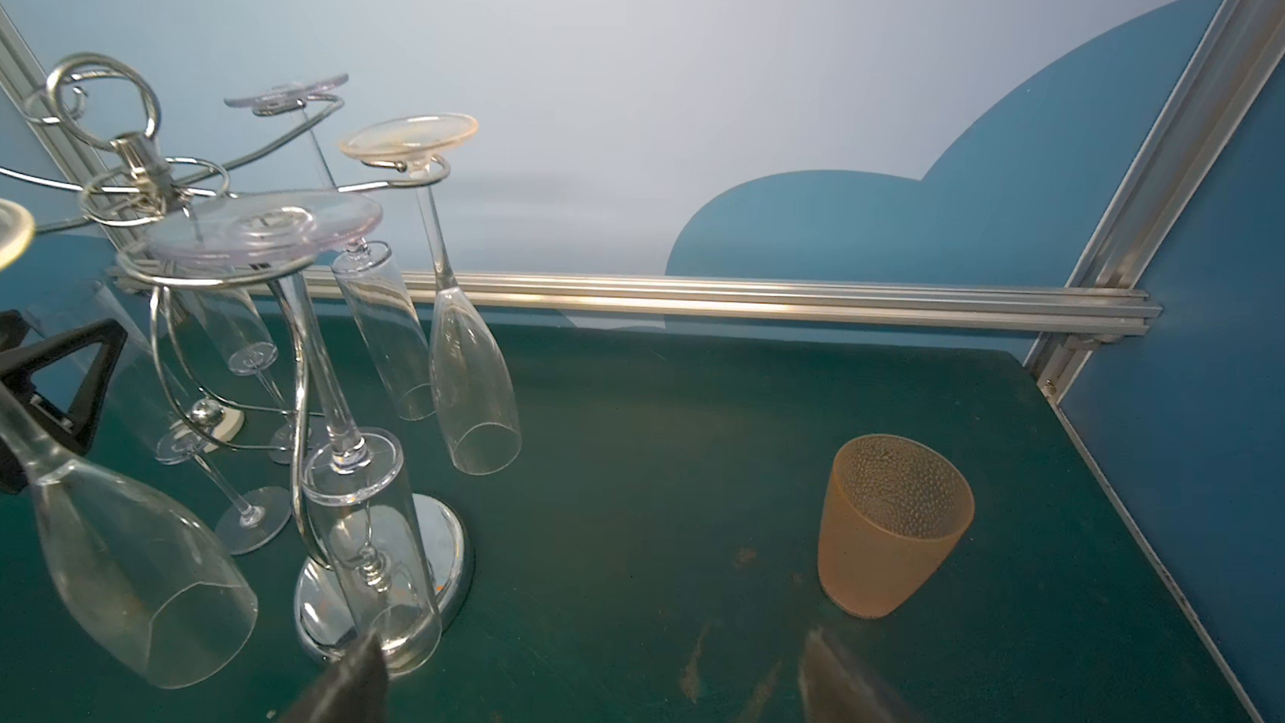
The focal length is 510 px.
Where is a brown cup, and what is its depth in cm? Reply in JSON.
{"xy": [897, 496], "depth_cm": 34.9}
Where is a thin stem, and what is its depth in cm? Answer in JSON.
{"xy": [40, 444], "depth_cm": 19.2}
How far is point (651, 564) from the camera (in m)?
0.424
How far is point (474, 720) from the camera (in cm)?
35.2
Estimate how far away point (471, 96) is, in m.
0.539
